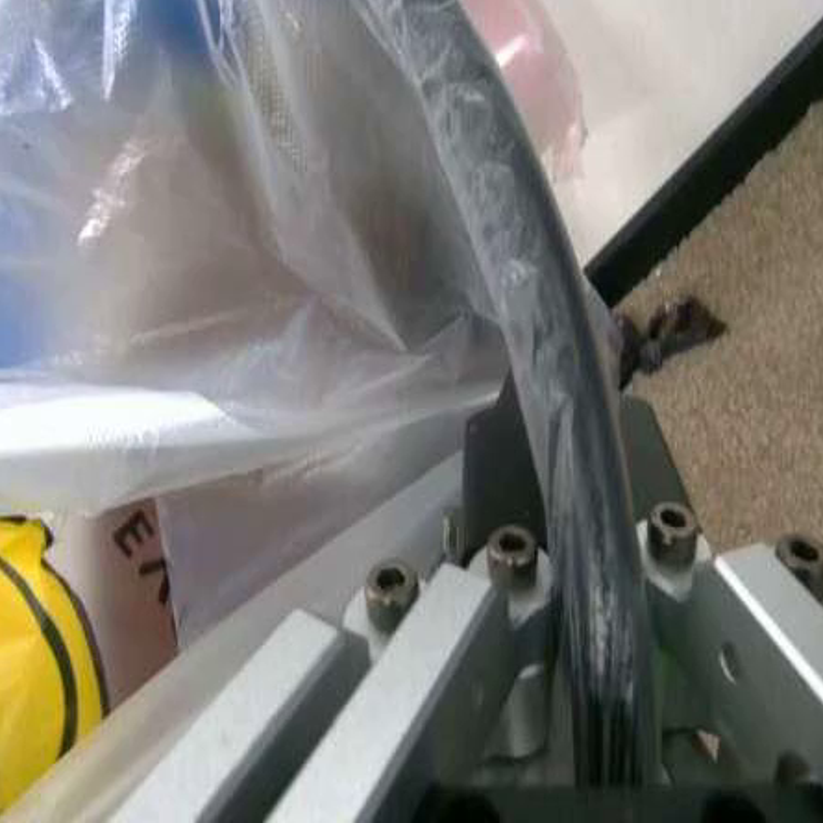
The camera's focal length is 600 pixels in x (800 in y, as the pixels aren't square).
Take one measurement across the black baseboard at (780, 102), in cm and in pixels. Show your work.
Actual size ≈ 4.2 cm
Edges: (761, 83), (798, 120)
Apparent size = √((798 - 761)² + (120 - 83)²) = 52 px
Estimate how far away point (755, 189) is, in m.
0.49
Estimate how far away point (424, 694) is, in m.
0.07
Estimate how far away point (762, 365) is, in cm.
45.1
